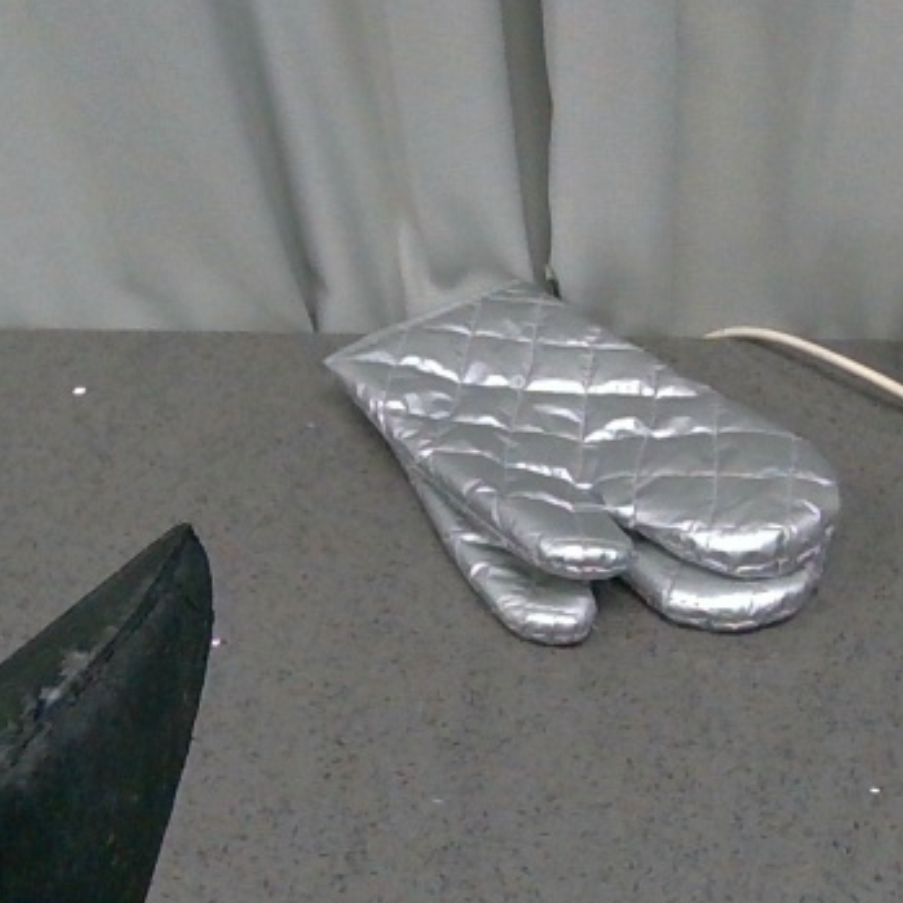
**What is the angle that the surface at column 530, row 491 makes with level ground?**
Approx. 12°.

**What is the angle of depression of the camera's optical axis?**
Approx. 37°.

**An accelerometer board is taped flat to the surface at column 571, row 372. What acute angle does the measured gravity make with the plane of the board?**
Approx. 80°.

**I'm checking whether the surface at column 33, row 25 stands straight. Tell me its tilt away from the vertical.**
Approx. 2°.

